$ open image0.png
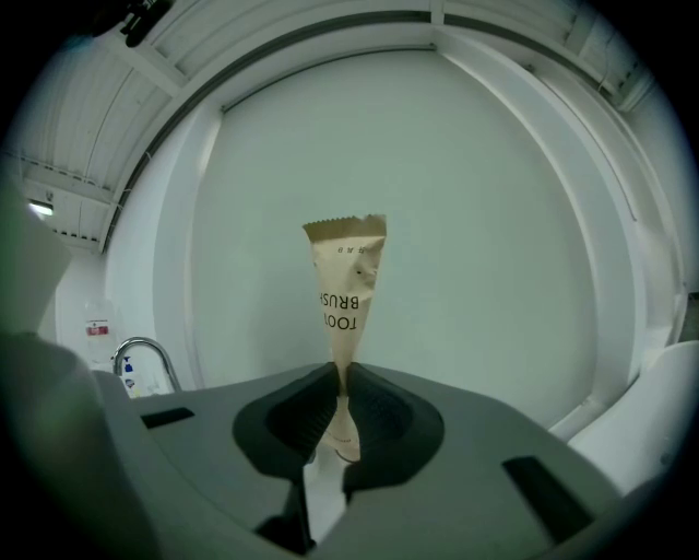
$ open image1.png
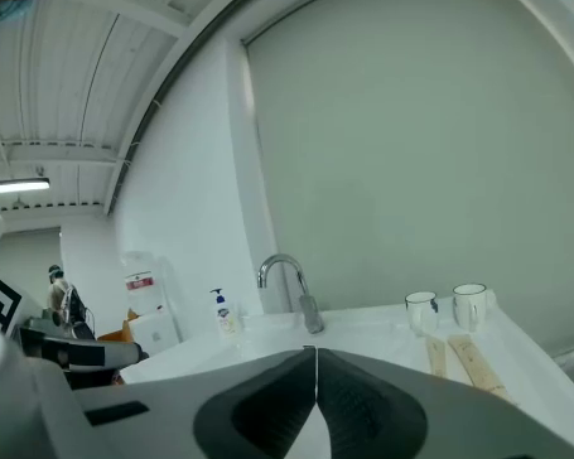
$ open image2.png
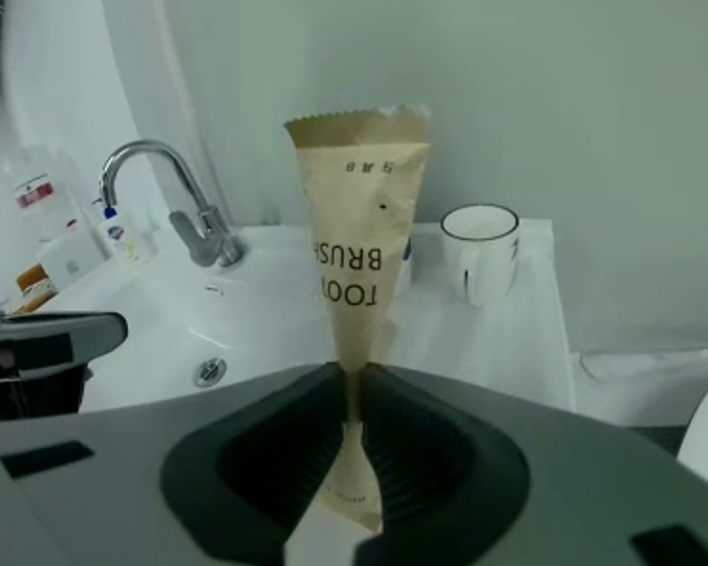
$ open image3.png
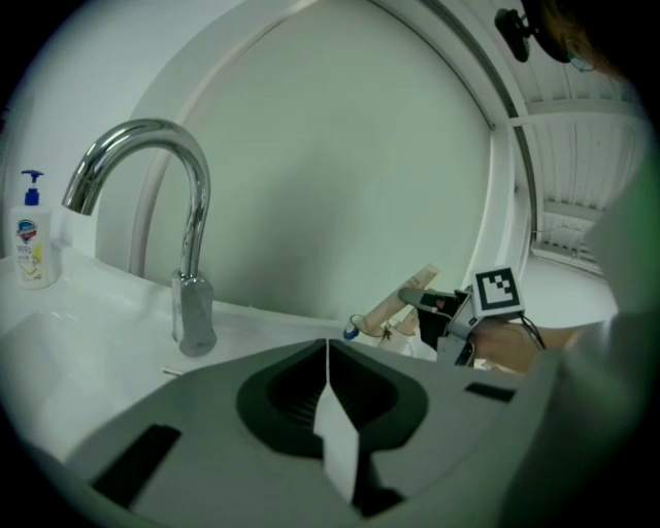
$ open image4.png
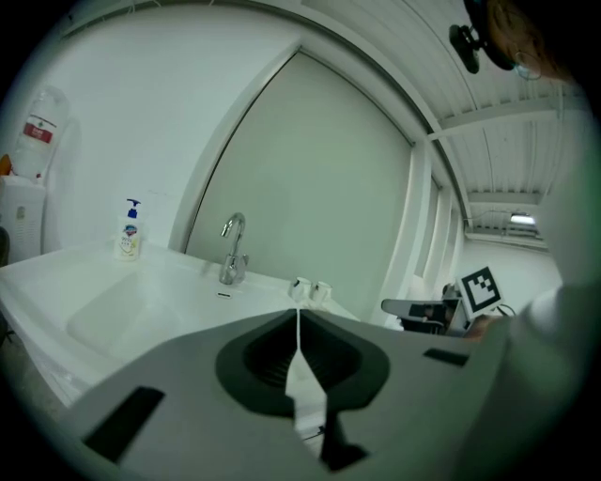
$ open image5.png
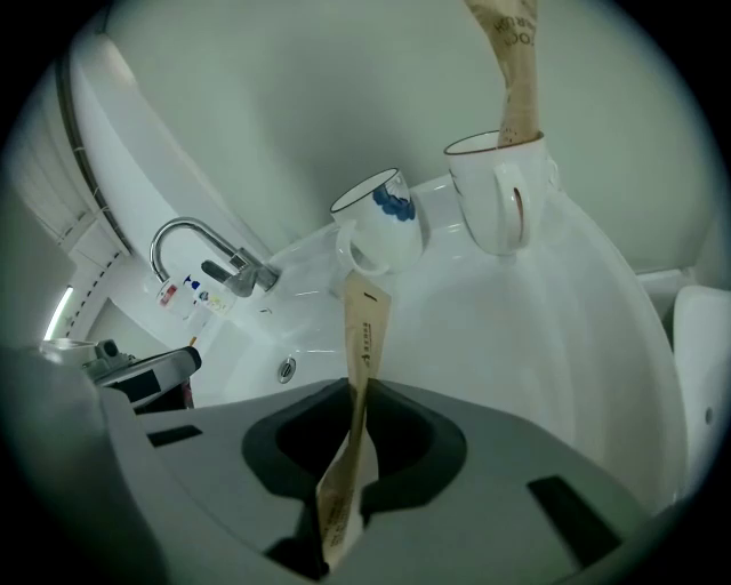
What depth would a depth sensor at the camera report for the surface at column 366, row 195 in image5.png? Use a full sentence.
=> The distance between the lens and the surface at column 366, row 195 in image5.png is 12.5cm.
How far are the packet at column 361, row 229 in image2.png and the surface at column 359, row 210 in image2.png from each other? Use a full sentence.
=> The 3D distance between the packet at column 361, row 229 in image2.png and the surface at column 359, row 210 in image2.png comes to 0.6cm.
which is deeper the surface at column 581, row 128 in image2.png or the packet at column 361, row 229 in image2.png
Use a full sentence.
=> Between the surface at column 581, row 128 in image2.png and the packet at column 361, row 229 in image2.png, the one lying at greater depth is the surface at column 581, row 128 in image2.png.
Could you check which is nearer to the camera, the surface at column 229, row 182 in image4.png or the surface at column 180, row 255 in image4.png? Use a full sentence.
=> Of the surface at column 229, row 182 in image4.png and the surface at column 180, row 255 in image4.png, the one in front from the camera's view is the surface at column 180, row 255 in image4.png.
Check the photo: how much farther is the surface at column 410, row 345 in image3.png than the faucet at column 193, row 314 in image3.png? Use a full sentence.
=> The camera's distance to the surface at column 410, row 345 in image3.png is greater than its distance to the faucet at column 193, row 314 in image3.png by 20.3cm.
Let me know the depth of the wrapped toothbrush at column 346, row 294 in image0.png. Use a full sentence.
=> The wrapped toothbrush at column 346, row 294 in image0.png appears at a camera distance of 9.9cm.
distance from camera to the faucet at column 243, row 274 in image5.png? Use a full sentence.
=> From the look of it, the faucet at column 243, row 274 in image5.png is 29.7cm from the camera.
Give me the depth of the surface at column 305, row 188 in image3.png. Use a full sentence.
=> The surface at column 305, row 188 in image3.png sits 38.5cm from the camera.
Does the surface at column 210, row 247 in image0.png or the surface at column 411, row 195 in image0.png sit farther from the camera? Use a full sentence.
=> Seen from the camera, of the surface at column 210, row 247 in image0.png and the surface at column 411, row 195 in image0.png the further one is the surface at column 210, row 247 in image0.png.
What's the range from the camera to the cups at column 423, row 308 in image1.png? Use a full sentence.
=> The image puts the cups at column 423, row 308 in image1.png at a depth of 32.8cm.
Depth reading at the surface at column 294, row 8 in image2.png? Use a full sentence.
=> The surface at column 294, row 8 in image2.png lies at roughly 35.8cm from the camera.
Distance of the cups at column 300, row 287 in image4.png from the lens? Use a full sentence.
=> The distance from the camera to the cups at column 300, row 287 in image4.png is 58.2cm.
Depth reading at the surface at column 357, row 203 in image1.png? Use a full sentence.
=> From where the picture was taken, the surface at column 357, row 203 in image1.png is about 66.3cm away.
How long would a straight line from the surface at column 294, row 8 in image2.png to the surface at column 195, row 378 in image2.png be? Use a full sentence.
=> A straight line from the surface at column 294, row 8 in image2.png to the surface at column 195, row 378 in image2.png would be 69.7cm long.
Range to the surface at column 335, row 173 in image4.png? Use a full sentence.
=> The image puts the surface at column 335, row 173 in image4.png at a depth of 86.1cm.
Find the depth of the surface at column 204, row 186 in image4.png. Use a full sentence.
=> The camera is separated from the surface at column 204, row 186 in image4.png by 57.7cm.
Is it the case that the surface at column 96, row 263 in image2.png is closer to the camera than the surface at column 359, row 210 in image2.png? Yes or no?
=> No.
